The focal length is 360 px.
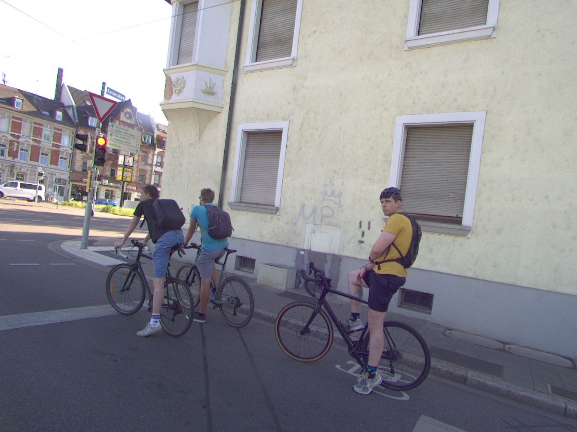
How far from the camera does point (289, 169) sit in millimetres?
8091

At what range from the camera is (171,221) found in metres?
4.27

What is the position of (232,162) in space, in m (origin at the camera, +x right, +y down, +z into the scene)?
(-1.41, -1.31, 9.08)

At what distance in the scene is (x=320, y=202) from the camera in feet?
24.9

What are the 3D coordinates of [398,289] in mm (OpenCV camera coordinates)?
(1067, 681, 3389)

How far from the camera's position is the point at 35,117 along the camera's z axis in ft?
167

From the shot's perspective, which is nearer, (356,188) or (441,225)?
(441,225)

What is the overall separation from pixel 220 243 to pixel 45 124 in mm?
59676

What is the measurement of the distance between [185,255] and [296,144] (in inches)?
169

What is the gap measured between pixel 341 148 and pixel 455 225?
2.66m

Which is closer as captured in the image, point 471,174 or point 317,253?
point 471,174

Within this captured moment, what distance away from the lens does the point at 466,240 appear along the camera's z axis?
19.7ft

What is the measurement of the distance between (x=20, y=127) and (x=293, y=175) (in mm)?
56819

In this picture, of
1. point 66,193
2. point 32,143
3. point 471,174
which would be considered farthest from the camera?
point 66,193

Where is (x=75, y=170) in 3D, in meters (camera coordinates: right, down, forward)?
(-32.87, -6.75, 56.37)

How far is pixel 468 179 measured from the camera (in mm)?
6081

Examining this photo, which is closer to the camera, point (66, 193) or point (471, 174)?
point (471, 174)

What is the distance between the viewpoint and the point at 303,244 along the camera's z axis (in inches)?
305

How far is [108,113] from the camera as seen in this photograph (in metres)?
10.5

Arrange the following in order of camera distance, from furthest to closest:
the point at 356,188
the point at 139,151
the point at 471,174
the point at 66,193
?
1. the point at 66,193
2. the point at 139,151
3. the point at 356,188
4. the point at 471,174

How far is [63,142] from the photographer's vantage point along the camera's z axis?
57.5 meters

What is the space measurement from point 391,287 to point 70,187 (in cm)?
6290

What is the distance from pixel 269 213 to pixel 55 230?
35.6 feet
